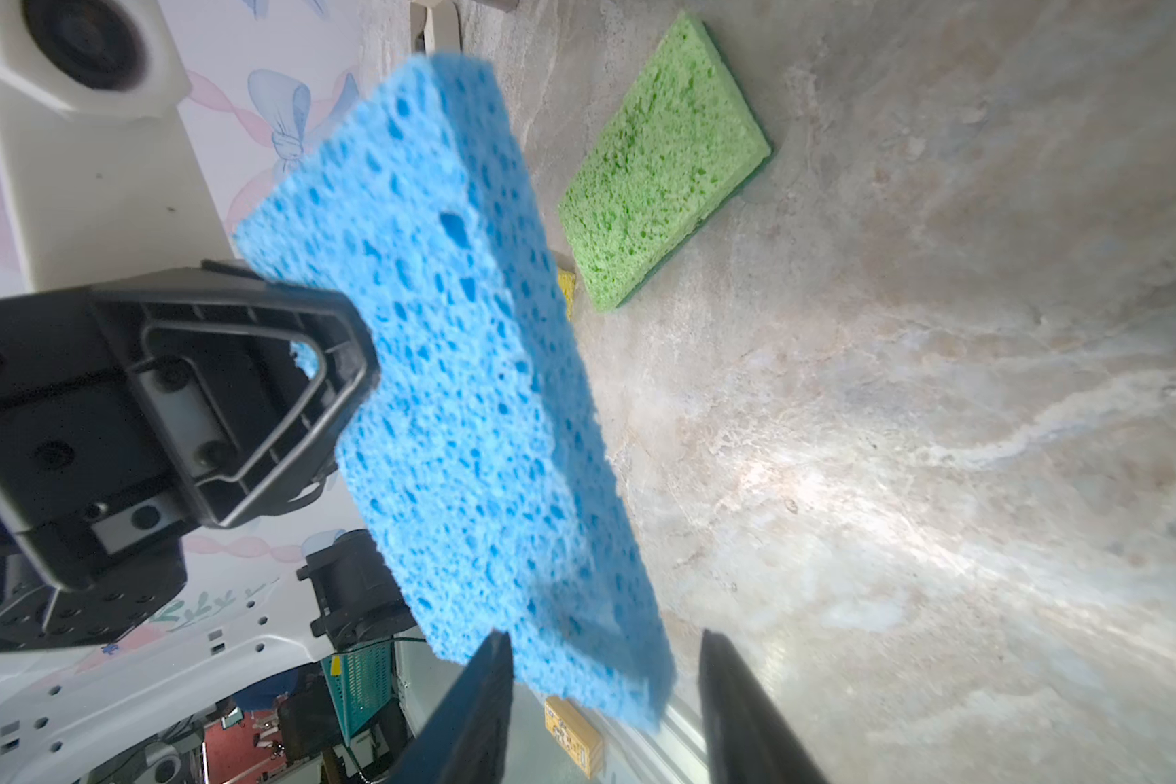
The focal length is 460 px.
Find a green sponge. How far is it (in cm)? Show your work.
Position in the image: (665, 159)
Opposite edges: (568, 241), (733, 78)
Span in pixels = sqrt((733 - 568)**2 + (241 - 78)**2) = 232 px
Real span ~ 11.5 cm
Depth = focal length * real span / span in pixels = 460 * 11.5 / 232 = 22.8 cm
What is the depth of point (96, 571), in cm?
12.1
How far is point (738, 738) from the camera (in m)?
0.07
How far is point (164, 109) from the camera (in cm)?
12.9
